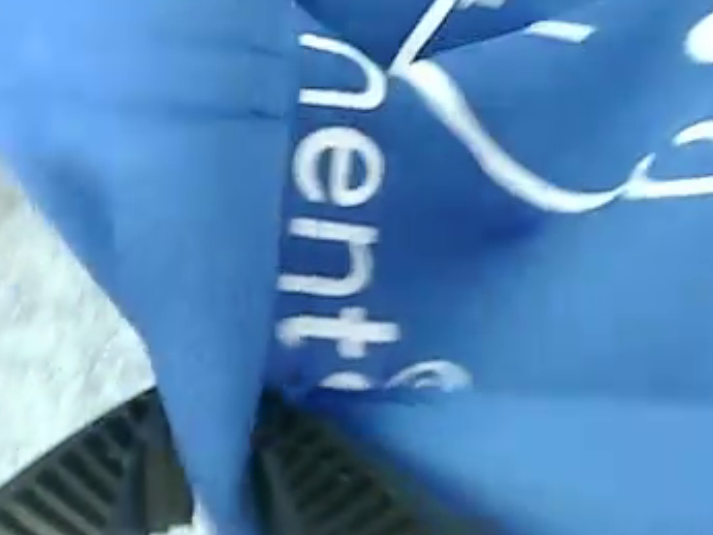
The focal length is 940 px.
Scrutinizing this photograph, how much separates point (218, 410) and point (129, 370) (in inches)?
3.74

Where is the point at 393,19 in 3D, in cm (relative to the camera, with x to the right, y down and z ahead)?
(0.6, -4.2, 16.2)

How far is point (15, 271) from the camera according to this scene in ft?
0.647

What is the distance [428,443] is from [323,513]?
3.6cm

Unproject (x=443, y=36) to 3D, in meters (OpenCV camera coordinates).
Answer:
(0.014, -0.039, 0.160)

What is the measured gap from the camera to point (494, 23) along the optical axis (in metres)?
0.156

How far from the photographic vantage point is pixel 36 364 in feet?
0.678

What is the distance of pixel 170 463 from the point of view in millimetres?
119

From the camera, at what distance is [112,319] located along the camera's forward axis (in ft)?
0.665

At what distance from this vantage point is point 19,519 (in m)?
0.098

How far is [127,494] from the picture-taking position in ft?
0.351

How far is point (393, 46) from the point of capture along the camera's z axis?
0.162 m

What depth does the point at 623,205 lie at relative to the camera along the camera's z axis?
16.2cm

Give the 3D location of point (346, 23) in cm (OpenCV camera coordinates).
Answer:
(-0.2, -4.2, 16.2)
